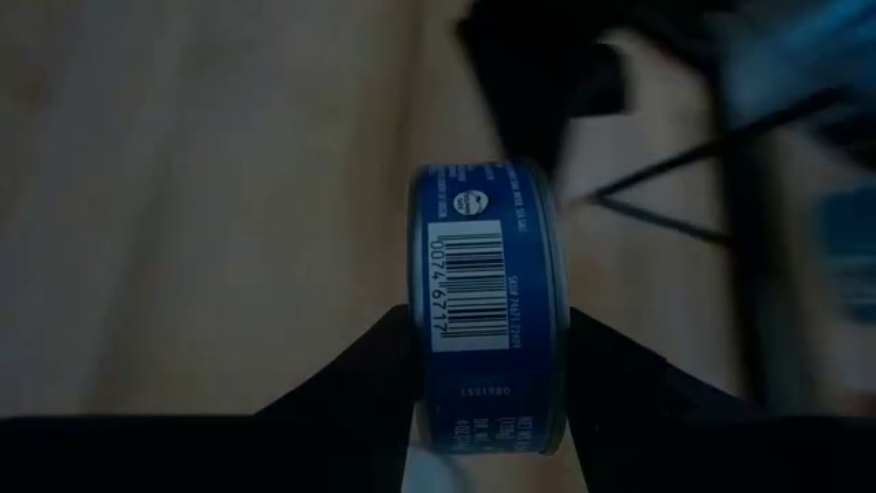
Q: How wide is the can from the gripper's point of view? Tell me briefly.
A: Edge to edge, the can spans 1.2 inches.
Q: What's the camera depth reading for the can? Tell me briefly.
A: Looking through the camera, the can is about 3.5 inches away.
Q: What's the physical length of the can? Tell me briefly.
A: The longest side of the can is approximately 2.5 inches.
